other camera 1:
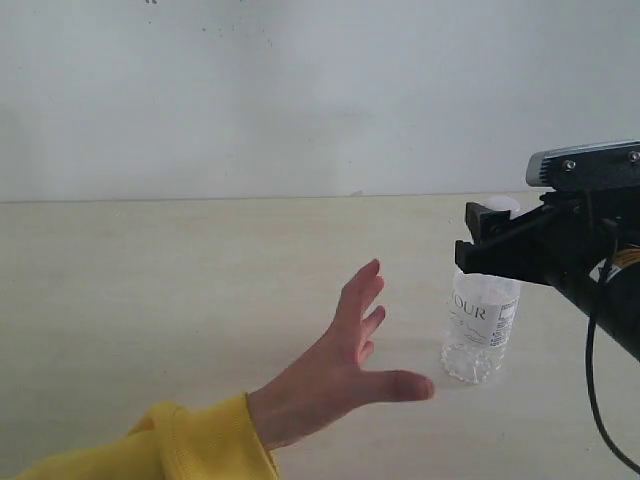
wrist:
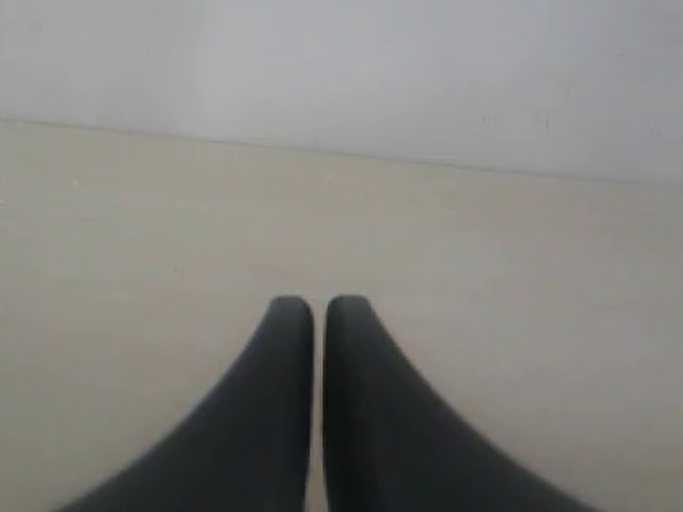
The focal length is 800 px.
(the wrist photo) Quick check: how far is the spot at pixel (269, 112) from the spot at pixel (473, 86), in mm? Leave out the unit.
178
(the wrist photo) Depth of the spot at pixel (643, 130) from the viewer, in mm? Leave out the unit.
677
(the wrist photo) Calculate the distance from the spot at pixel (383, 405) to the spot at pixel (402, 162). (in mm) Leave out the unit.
630
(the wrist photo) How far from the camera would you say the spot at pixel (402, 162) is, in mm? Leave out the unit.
708
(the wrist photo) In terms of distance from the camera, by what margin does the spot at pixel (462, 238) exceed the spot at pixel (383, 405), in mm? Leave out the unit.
504
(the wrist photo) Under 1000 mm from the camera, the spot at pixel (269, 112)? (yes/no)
yes
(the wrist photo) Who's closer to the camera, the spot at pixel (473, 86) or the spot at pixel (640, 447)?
spot at pixel (640, 447)
